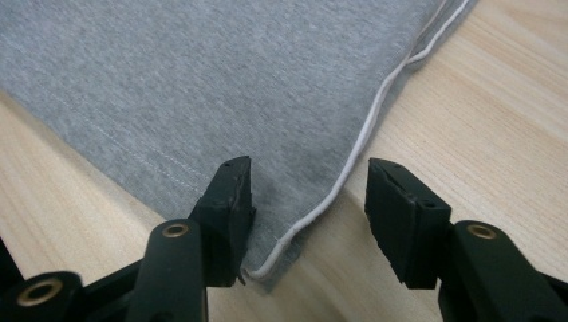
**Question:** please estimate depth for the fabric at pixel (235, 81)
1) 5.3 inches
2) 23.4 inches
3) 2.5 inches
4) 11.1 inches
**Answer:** 1

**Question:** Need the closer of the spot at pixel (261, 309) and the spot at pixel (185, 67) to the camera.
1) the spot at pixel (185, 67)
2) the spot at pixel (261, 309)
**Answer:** 2

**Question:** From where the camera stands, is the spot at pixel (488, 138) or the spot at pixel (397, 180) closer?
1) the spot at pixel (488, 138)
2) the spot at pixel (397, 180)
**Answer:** 2

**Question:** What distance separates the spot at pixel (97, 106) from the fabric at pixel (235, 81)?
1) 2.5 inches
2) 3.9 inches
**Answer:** 1

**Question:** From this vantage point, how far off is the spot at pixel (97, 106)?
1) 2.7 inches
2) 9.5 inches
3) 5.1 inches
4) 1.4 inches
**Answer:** 3

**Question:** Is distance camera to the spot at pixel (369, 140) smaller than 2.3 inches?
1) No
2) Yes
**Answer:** 1

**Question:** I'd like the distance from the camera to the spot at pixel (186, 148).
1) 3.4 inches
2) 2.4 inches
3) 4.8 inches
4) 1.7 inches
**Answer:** 3

